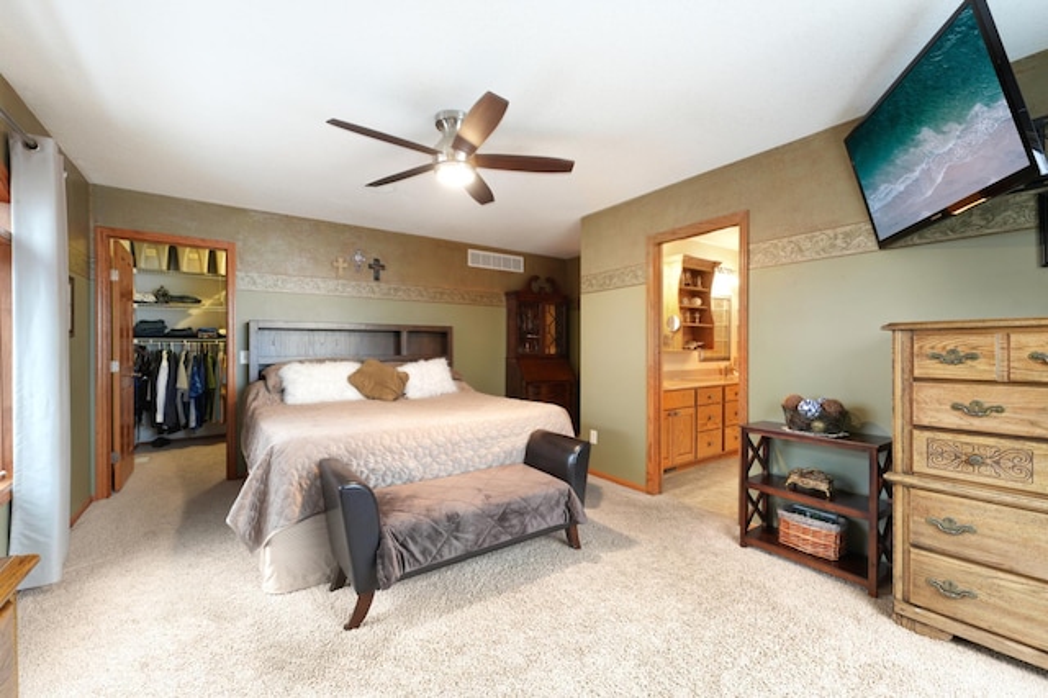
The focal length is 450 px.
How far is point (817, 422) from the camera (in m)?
2.432
